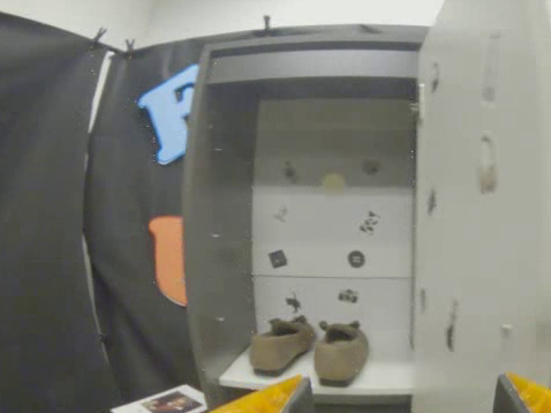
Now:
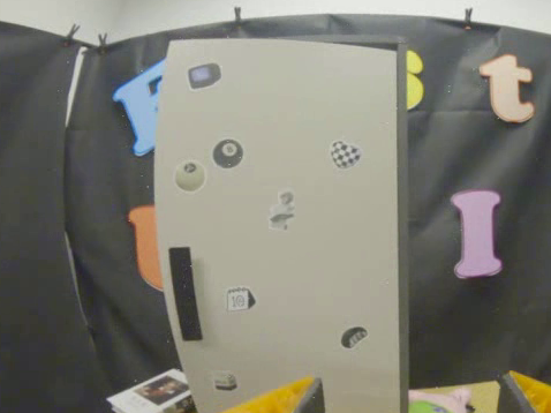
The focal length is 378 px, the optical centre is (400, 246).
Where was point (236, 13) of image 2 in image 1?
[266, 21]
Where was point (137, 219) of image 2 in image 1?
[158, 229]
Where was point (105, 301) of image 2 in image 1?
[121, 311]
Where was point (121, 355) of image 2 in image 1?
[133, 366]
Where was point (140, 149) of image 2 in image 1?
[164, 158]
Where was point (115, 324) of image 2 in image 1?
[130, 335]
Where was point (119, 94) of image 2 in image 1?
[144, 100]
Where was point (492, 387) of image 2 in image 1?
out of view
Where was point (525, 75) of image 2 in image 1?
out of view
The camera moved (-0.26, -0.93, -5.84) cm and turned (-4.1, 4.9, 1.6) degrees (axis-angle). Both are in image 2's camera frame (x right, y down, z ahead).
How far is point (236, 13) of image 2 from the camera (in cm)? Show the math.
Match in image 1: (266, 21)
Lens distortion: too large to triangulate
Depth ≈ 93.9 cm
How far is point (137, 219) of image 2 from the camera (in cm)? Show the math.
Match in image 1: (158, 229)
Lens distortion: too large to triangulate
Depth ≈ 95.1 cm
